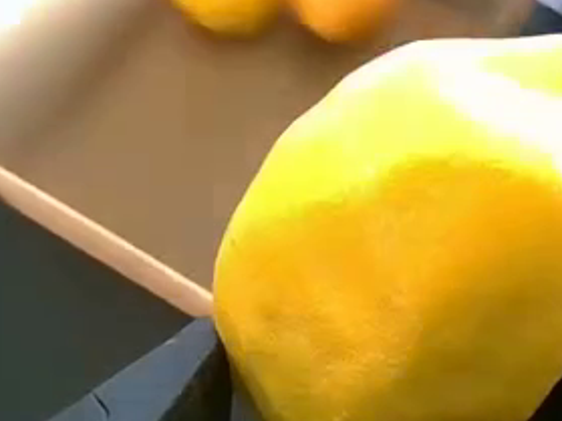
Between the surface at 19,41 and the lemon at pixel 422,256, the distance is 11.2 inches.
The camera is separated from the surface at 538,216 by 2.6 inches.
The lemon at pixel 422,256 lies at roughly 2.8 inches from the camera.
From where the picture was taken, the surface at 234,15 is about 14.0 inches away.
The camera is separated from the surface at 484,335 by 2.8 inches.
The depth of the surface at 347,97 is 3.2 inches.
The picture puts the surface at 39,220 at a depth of 12.5 inches.
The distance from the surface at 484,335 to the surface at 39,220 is 11.1 inches.
